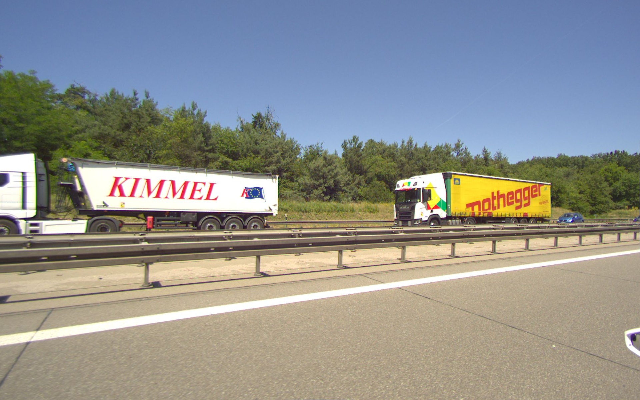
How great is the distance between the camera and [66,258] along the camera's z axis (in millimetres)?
4786

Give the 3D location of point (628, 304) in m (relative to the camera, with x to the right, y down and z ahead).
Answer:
(4.72, 1.51, 5.06)

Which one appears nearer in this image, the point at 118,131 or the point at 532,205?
the point at 532,205

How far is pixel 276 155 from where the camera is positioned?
155ft

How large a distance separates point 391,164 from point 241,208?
1922 inches

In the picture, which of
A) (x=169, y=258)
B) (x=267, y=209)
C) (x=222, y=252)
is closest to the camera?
(x=169, y=258)

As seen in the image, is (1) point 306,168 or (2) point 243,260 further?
(1) point 306,168

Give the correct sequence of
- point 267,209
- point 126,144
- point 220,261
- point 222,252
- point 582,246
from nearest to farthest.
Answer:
point 222,252
point 220,261
point 582,246
point 267,209
point 126,144

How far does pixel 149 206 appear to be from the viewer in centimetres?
1702

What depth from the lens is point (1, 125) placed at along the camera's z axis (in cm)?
2742

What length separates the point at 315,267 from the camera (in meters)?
7.37

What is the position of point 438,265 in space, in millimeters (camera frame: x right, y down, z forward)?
(2801, 1450, 7912)

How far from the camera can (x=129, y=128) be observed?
3732 cm

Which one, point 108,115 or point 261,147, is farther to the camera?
point 261,147

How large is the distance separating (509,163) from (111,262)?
89.6 metres

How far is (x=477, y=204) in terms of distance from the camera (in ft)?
78.0

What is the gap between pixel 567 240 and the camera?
1453 cm

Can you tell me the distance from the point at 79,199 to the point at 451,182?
2159 cm

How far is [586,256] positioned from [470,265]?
15.9 ft

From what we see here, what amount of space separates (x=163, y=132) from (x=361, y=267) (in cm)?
3136

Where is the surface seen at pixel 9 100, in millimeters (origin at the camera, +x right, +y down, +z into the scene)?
(-25933, -8084, 27172)

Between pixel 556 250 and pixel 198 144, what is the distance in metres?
39.0

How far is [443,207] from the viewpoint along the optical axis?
21.9 metres
